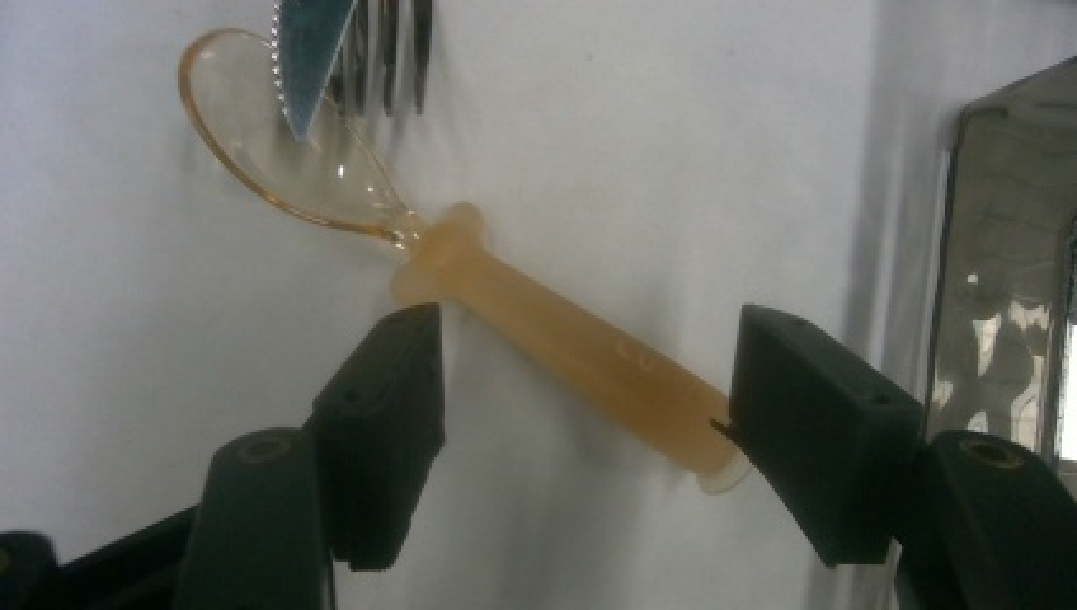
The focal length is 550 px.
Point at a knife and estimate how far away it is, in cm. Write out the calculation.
Position in the image: (306, 64)
Edges: (274, 62), (332, 70)
Span in the image = √((332 − 274)² + (70 − 62)²) = 59 px
True span ≈ 1.1 cm
Distance = focal length × true span ÷ span in the image = 550 × 1.1 ÷ 59 = 10.3 cm
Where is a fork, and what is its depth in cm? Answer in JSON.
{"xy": [382, 44], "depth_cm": 11.7}
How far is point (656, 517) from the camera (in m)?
0.13
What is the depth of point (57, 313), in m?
0.11
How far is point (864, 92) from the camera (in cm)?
13.7
